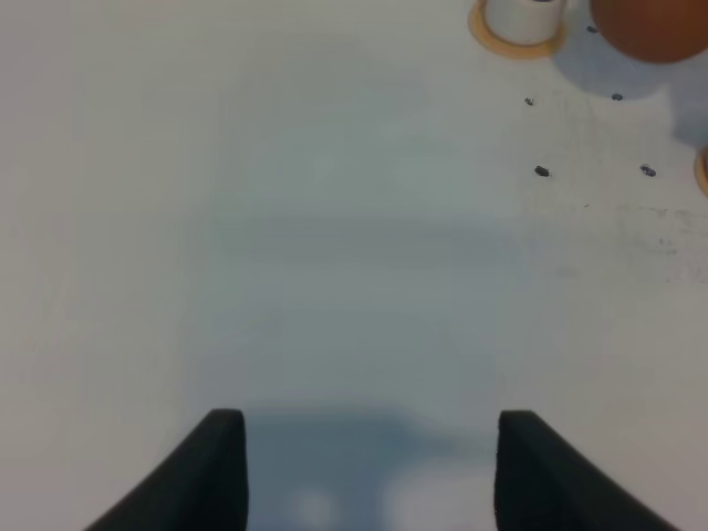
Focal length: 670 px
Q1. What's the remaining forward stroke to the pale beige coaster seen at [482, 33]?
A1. 40 cm

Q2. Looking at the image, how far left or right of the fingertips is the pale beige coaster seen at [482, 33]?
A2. 9 cm to the right

